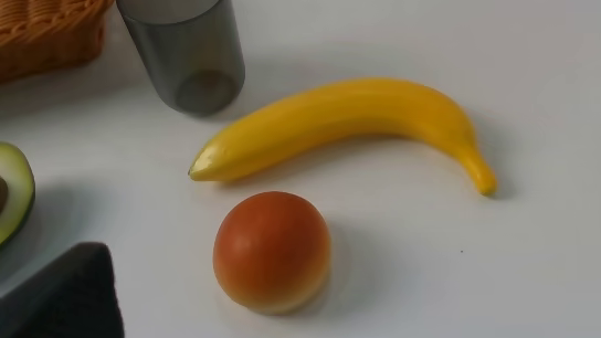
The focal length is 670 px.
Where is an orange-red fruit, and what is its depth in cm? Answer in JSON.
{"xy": [273, 249], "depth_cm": 35.5}
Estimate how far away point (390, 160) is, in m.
0.453
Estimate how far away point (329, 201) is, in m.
0.433
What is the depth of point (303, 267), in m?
0.360
